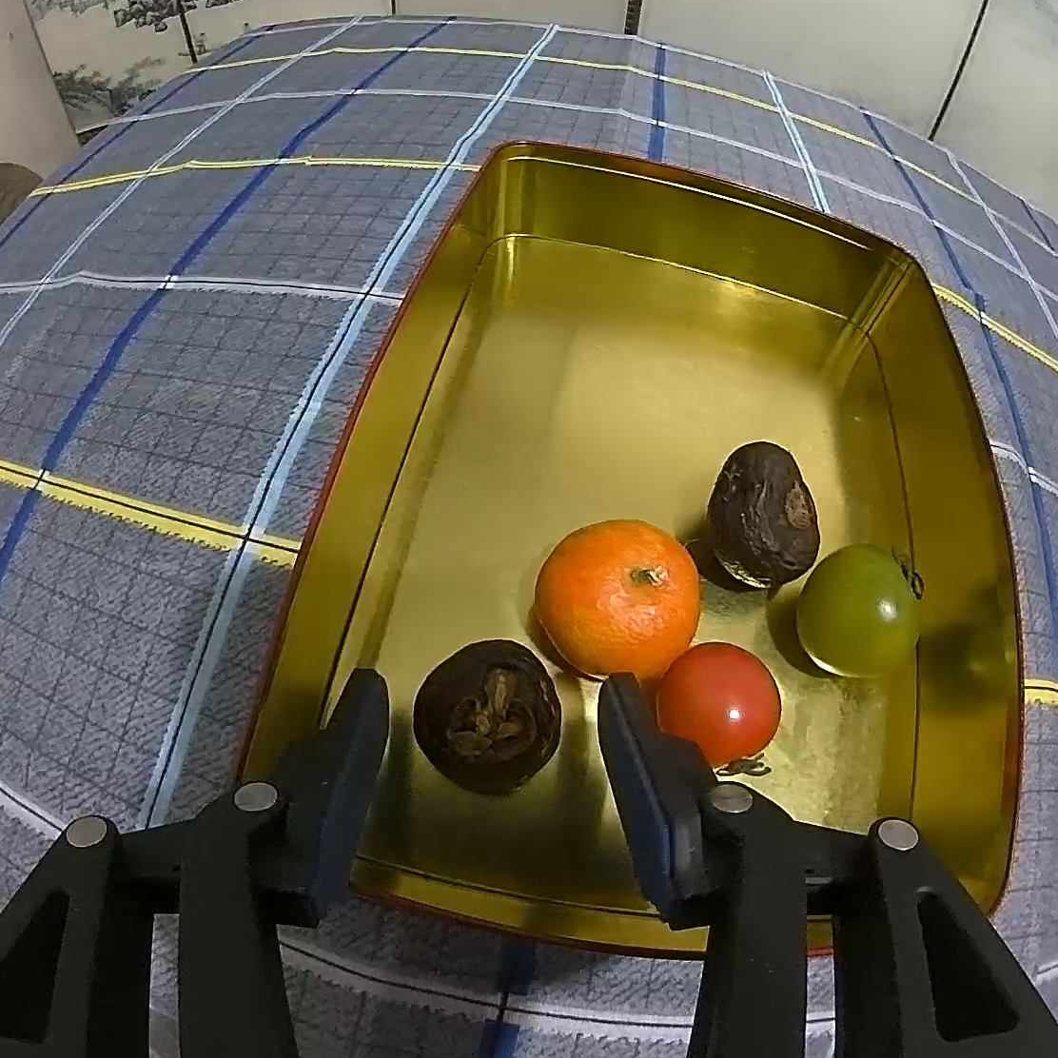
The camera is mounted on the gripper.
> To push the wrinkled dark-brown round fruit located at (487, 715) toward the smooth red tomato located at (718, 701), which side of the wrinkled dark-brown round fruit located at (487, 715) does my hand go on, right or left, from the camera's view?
left
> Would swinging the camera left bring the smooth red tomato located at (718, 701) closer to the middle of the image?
no
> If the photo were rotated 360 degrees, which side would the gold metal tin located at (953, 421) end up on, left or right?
right
